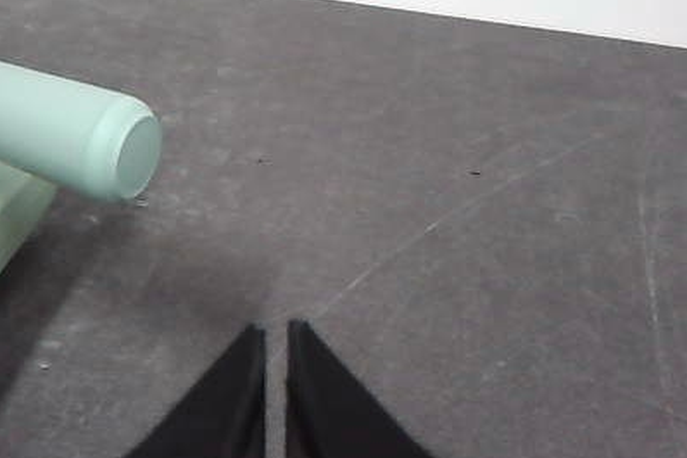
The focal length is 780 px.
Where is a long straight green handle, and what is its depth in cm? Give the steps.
Pixel: (80, 135)
Edges: (6, 161), (32, 71)
Span in pixels = √((32 - 6)² + (161 - 71)²) = 94 px
True span ≈ 2.8 cm
Distance = focal length · true span / span in pixels = 780 · 2.8 / 94 = 23.2 cm
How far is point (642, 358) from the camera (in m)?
0.334
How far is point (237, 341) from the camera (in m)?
0.114
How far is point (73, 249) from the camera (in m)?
0.360
